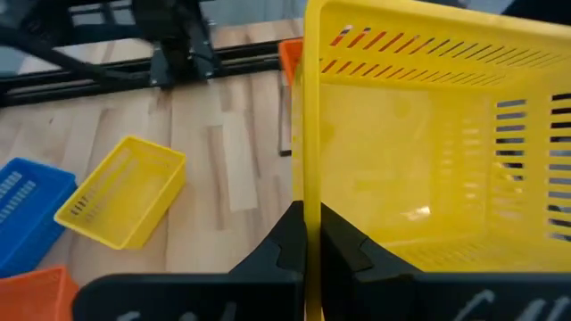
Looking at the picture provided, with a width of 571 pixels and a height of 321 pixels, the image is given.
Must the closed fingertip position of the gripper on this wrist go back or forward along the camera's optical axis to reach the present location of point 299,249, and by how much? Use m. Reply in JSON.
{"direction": "back", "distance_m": 0.041}

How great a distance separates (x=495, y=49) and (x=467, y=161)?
10.6cm

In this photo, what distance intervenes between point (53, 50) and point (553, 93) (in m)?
0.689

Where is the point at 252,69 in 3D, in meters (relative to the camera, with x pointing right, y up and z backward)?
(-0.066, 0.196, -0.612)

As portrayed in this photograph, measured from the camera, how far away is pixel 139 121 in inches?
21.45

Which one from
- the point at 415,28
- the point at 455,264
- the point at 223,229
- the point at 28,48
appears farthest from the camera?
the point at 28,48

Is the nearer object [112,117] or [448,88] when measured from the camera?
[448,88]

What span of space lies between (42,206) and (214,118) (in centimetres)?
30.5

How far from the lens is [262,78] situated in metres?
0.607

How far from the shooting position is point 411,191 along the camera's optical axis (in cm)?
22.0

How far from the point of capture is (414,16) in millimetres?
116

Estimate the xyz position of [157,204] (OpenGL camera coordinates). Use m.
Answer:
(-0.172, -0.057, -0.395)

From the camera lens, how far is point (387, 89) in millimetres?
210

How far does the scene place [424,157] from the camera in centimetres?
22.2

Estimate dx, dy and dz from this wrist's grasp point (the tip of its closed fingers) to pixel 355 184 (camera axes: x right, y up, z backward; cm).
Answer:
(4.1, 0.3, -9.6)

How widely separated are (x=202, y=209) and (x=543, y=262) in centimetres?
38.9

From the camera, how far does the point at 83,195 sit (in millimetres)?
404

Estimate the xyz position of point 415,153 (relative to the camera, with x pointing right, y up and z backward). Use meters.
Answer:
(0.101, 0.007, -0.220)

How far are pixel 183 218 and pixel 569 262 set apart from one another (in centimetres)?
41.8

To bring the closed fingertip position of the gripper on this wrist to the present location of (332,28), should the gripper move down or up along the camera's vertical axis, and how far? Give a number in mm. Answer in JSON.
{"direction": "up", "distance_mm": 76}

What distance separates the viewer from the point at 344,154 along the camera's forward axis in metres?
0.202

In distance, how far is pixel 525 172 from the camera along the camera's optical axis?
21.8 centimetres

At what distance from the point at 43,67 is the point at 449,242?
2.678 ft

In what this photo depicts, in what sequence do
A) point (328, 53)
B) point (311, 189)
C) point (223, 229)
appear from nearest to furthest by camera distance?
point (311, 189) → point (328, 53) → point (223, 229)

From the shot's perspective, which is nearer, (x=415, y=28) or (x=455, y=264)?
(x=415, y=28)

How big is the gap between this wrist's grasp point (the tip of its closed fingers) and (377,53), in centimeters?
9.7
